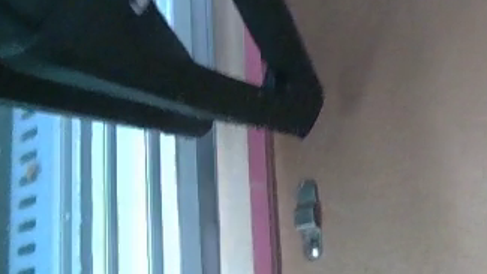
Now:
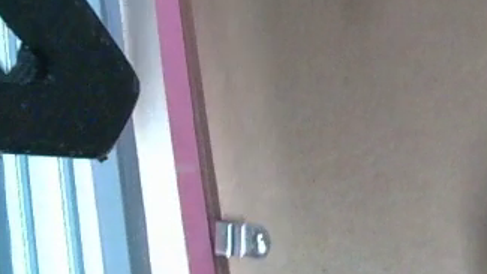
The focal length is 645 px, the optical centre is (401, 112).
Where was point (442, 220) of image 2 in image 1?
[463, 228]
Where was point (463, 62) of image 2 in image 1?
[484, 108]
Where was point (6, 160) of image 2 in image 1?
[93, 182]
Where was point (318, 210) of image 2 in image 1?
[365, 221]
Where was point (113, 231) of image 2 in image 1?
[184, 242]
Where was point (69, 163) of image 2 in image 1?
[150, 185]
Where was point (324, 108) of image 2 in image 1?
[374, 141]
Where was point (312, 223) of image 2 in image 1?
[359, 231]
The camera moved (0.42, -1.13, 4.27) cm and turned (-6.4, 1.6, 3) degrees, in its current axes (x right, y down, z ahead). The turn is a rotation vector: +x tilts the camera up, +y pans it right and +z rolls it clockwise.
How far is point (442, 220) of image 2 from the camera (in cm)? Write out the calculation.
Match in image 1: (463, 228)
Lens distortion: small
With the camera's turn undone = (463, 228) rotated by (6.4, -1.6, -3) degrees = (448, 152)
Disparity in y = 152 - 220 = -68 px
Pixels from centre = 152 - 112 = 40 px
Depth = (focal length × move down - pixels from centre × move ahead) / disparity = (645 × (-1.13) - 40 × 4.27) / (-68) = (-728.85 - 170.8) / (-68) = -899.65 / (-68) = 13.2 cm
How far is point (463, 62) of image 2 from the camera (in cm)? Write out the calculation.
Match in image 1: (484, 108)
Lens distortion: small
With the camera's turn undone = (484, 108) rotated by (6.4, -1.6, -3) degrees = (464, 32)
Disparity in y = 32 - 62 = -30 px
Pixels from centre = 32 - 112 = -80 px
Depth = (focal length × move down - pixels from centre × move ahead) / disparity = (645 × (-1.13) - (-80) × 4.27) / (-30) = (-728.85 - (-341.6)) / (-30) = -387.25 / (-30) = 12.9 cm
